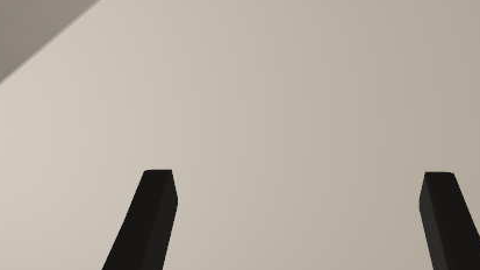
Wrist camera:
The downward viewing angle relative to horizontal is 55°.
